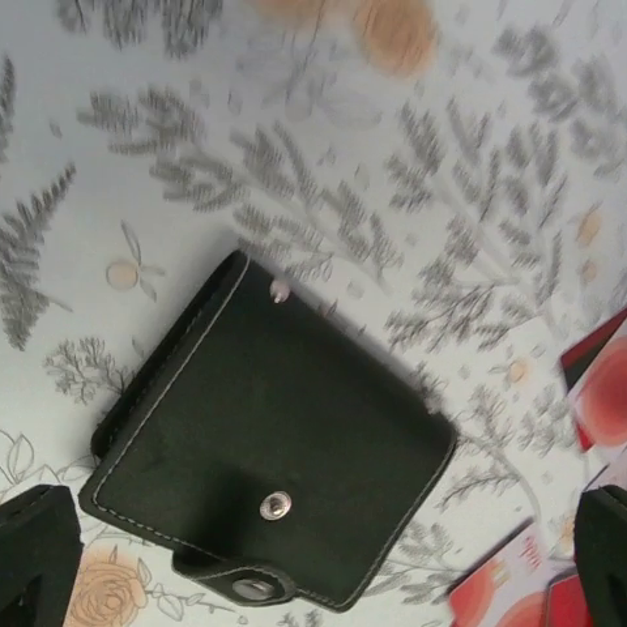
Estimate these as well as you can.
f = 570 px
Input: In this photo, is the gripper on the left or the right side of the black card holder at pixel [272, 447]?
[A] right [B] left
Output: A
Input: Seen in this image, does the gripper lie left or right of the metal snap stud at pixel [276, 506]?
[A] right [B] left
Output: A
